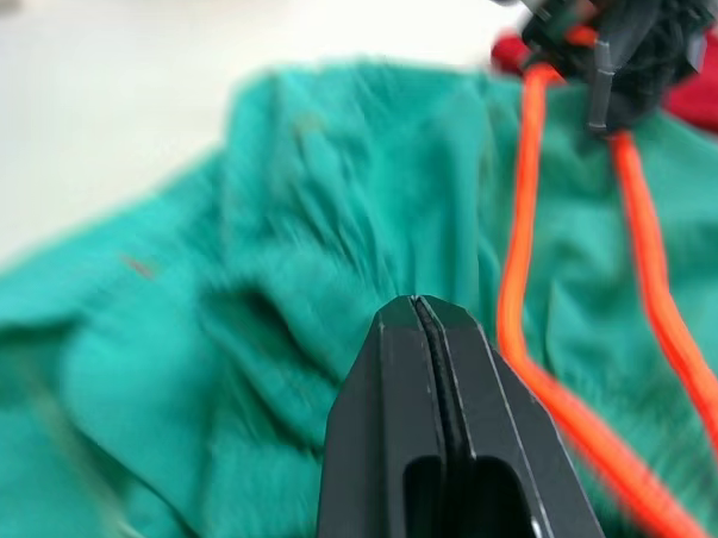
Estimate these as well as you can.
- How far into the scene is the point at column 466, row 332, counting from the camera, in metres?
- About 0.074 metres.
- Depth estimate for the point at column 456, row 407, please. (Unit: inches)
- About 2.5 inches.
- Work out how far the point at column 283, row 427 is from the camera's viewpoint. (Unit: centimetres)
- I'd say 8.8 centimetres.
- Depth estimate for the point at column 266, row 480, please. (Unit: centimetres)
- About 8.1 centimetres.
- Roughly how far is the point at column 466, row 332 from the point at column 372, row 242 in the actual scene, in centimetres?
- I'd say 4.9 centimetres.
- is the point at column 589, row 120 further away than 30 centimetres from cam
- No
